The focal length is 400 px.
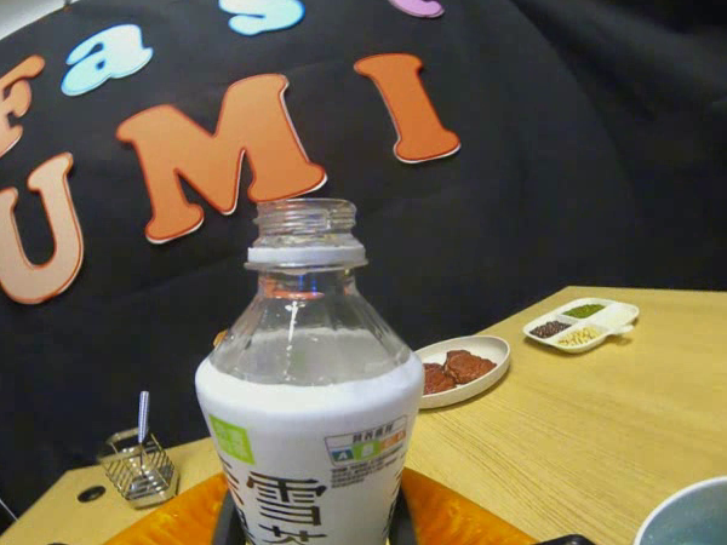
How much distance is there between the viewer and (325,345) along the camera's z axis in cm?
8.7

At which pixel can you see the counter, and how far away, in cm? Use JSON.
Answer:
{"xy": [620, 418], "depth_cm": 31.0}

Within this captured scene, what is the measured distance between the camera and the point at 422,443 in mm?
397

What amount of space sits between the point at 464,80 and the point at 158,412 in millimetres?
1044

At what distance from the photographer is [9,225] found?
1.840ft

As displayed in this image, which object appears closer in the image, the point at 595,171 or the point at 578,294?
the point at 578,294

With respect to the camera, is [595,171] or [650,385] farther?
[595,171]

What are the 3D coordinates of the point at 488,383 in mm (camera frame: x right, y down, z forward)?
(165, 159, 477)

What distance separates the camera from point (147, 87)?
63.7 centimetres

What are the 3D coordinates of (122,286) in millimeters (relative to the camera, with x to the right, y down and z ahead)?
(-421, 22, 609)

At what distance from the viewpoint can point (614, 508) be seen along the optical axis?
19.7cm

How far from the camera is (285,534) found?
3.39 inches

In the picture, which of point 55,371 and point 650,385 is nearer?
point 650,385

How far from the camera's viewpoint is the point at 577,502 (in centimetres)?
22.4

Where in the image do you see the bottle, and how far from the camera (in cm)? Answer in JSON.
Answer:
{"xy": [313, 418], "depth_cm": 7.6}

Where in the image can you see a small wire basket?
(138, 469)

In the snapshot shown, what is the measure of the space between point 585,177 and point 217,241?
2.938ft

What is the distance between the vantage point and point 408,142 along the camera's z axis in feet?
2.48

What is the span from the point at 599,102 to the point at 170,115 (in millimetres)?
1146

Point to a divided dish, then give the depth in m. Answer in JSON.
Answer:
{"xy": [580, 322], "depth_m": 0.559}

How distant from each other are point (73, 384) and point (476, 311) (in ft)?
2.67
